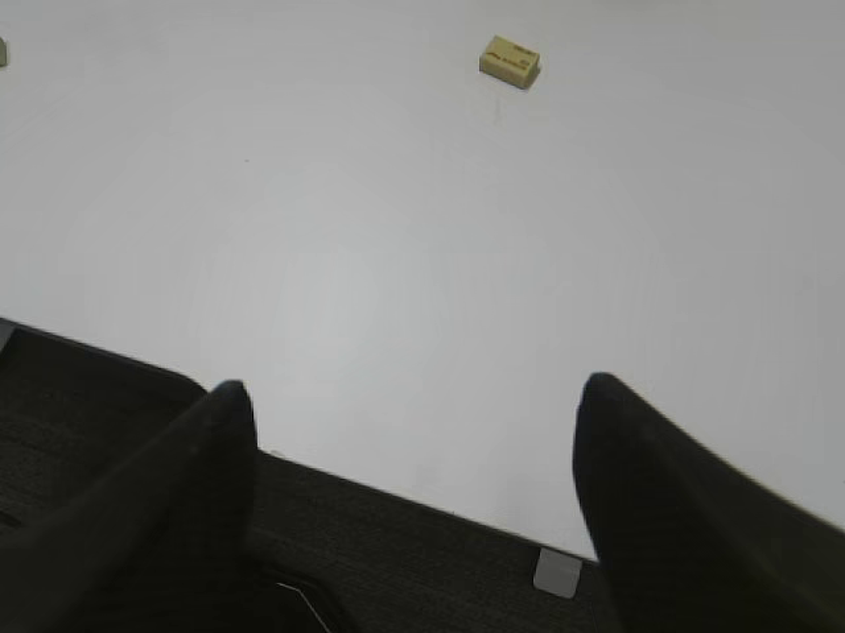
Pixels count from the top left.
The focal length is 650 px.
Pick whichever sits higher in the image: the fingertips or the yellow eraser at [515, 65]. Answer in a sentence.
The yellow eraser at [515, 65] is higher in the image.
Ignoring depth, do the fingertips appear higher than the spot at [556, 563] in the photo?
Yes.
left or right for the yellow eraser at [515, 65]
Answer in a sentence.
To center on the yellow eraser at [515, 65], the arm must translate right.
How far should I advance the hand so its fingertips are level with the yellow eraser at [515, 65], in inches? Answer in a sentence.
The yellow eraser at [515, 65] lies ahead of the gripper tips, along the gripper axis, by 12.3 inches.
